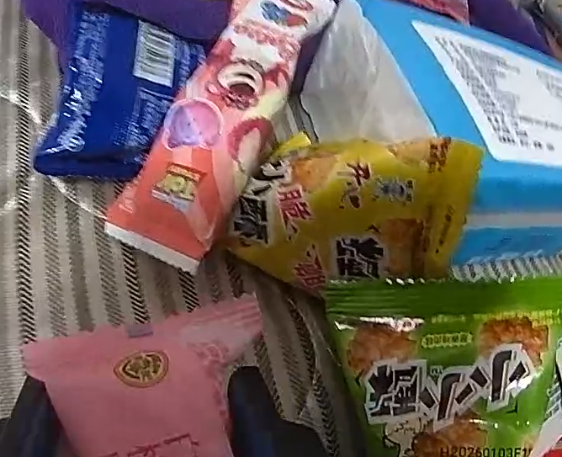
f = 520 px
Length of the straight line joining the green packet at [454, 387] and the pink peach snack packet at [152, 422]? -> 7.5 centimeters
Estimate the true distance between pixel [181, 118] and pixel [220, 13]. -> 5.3 centimeters
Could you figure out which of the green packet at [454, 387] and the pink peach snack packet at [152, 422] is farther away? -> the green packet
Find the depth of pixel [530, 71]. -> 20.8 centimeters
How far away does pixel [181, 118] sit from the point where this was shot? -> 14.4 centimeters
